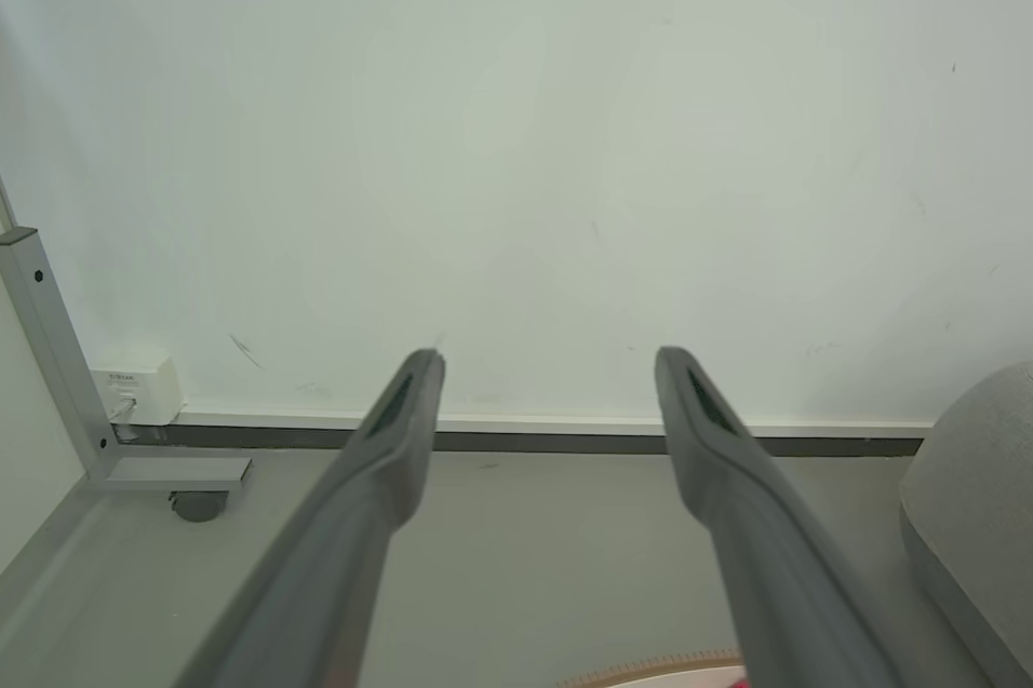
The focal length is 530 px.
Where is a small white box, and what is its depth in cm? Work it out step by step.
Location: (134, 378)
Opposite edges: (126, 351), (151, 424)
Size in the image = sqrt((151 - 126)**2 + (424 - 351)**2) = 77 px
Actual size ~ 10.3 cm
Depth = focal length * actual size / size in the image = 530 * 10.3 / 77 = 70.9 cm
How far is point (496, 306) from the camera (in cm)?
70.8
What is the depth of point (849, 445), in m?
0.862
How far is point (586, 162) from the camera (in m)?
0.626
